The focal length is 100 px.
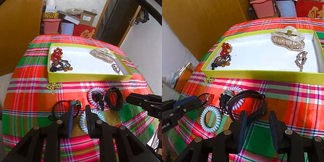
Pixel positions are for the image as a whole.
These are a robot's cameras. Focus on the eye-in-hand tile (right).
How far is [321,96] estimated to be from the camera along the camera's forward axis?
12.0cm

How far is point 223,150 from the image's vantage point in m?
0.056

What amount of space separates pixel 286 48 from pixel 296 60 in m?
0.045

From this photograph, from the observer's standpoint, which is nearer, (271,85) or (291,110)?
(291,110)

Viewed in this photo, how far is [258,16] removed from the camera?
823mm

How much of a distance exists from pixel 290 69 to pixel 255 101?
91mm

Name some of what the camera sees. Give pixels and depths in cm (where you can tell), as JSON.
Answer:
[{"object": "red bead bracelet", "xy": [225, 48]}, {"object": "rhinestone hair clip", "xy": [301, 58], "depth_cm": 17.6}, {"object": "shallow yellow-green box", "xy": [265, 76], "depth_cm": 17.0}, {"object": "pale blue coil hair tie", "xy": [210, 119]}]

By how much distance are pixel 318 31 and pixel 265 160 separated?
364mm

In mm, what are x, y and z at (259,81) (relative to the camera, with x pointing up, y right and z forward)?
(-1, 32, 189)

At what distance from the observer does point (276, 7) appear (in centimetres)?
74.5

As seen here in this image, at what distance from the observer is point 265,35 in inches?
10.05

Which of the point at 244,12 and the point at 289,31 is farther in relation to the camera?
the point at 244,12

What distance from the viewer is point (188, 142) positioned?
172mm

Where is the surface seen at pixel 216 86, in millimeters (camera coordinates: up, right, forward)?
(-11, -64, 231)

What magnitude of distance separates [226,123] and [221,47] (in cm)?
23.2

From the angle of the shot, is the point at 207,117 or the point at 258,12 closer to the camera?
the point at 207,117

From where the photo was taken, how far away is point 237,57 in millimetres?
261

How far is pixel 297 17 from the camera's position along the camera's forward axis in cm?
29.9
